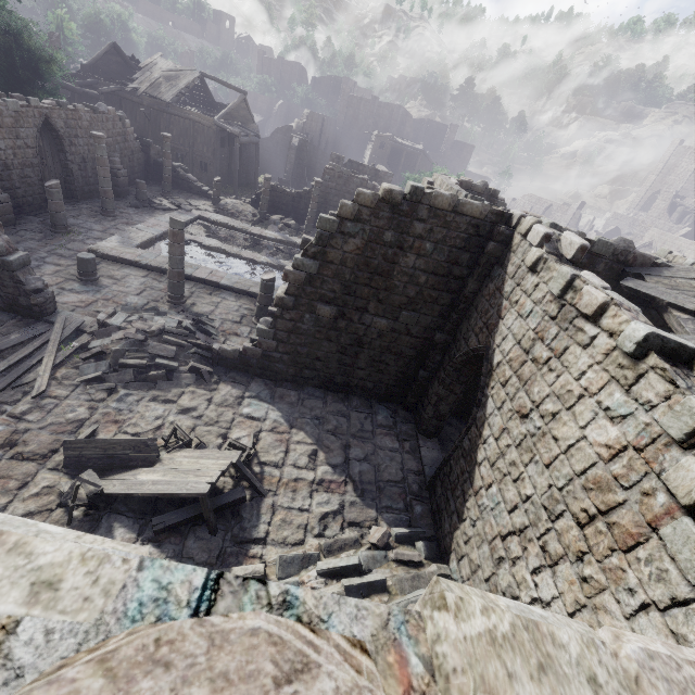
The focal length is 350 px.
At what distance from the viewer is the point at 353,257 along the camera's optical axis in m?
9.52

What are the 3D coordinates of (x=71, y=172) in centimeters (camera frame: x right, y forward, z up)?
(-1512, 1902, 960)

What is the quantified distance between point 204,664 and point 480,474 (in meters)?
7.64

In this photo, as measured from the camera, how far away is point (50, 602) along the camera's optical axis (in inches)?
27.2

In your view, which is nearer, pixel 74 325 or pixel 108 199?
pixel 74 325

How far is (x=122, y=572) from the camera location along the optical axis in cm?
77

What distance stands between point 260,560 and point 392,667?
761cm

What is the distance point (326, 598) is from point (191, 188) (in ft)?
104

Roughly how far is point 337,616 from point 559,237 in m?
8.52

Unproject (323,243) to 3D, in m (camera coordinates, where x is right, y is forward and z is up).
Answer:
(-0.65, 9.30, 2.78)

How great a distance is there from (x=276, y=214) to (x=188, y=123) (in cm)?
1403

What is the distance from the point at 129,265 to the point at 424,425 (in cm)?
1432

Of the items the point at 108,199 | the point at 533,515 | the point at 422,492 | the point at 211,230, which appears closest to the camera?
the point at 533,515

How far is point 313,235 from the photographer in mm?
26719

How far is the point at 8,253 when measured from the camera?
33.1ft

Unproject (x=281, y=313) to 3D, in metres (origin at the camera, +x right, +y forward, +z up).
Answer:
(-1.99, 10.52, 1.04)

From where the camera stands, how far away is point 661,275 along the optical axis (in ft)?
29.6

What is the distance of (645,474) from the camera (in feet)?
13.1

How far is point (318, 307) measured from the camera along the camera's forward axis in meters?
10.3

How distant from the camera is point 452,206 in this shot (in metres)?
8.61

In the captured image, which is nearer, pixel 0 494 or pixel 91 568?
pixel 91 568

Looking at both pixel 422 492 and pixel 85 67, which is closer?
pixel 422 492

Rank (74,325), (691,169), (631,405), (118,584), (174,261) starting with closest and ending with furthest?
(118,584) < (631,405) < (74,325) < (174,261) < (691,169)
